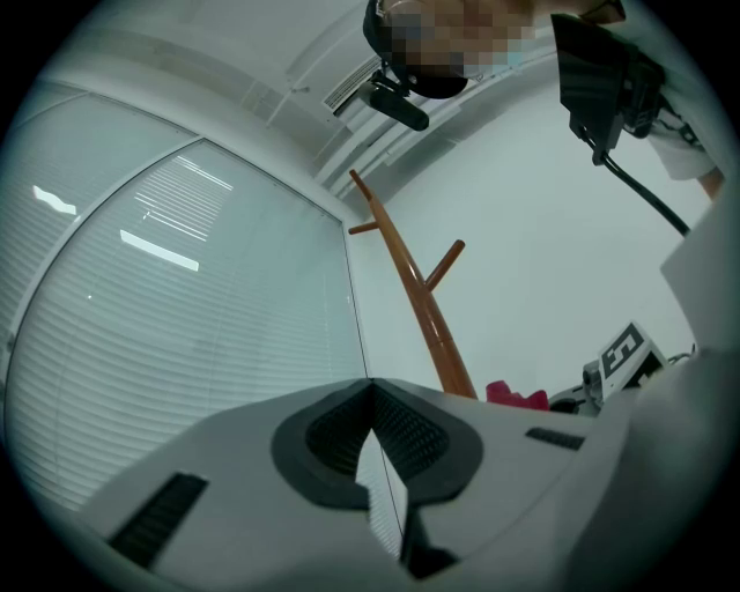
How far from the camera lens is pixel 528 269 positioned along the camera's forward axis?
0.59 meters

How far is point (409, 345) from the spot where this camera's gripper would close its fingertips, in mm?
823

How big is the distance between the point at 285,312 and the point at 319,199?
99.0 cm

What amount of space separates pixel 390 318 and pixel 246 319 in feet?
2.47

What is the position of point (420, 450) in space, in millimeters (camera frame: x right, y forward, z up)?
(22, 60, -68)

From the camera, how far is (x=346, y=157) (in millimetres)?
1194

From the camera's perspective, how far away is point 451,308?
793 millimetres

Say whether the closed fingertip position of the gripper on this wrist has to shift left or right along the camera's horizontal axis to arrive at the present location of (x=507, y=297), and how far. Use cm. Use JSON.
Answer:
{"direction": "right", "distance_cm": 57.1}

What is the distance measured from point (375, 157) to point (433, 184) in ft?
1.77

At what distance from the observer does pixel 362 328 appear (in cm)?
80.2

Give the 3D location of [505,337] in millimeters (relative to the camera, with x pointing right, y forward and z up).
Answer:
(541, 588, -166)

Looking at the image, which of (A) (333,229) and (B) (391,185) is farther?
(B) (391,185)

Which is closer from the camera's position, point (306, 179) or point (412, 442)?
point (412, 442)

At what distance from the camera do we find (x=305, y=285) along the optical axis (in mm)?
698

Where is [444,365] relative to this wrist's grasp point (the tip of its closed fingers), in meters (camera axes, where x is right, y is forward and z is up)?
(0.074, 0.068, -0.025)

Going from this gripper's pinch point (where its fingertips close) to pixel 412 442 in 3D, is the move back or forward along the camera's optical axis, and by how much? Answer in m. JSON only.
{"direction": "back", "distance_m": 0.045}

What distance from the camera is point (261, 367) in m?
0.42

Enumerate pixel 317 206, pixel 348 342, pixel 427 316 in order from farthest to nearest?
pixel 317 206 > pixel 348 342 > pixel 427 316

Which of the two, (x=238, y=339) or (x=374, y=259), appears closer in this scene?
(x=238, y=339)

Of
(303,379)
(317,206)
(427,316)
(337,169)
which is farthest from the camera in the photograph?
(337,169)

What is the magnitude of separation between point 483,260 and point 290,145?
1937 mm

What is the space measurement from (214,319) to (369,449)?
2.073 feet

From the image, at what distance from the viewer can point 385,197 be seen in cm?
153.3

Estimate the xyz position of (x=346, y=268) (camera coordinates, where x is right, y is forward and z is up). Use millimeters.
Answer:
(-142, 991, 156)

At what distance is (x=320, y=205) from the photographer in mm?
1121

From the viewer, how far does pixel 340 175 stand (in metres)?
1.34

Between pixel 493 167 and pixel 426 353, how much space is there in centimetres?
124.6
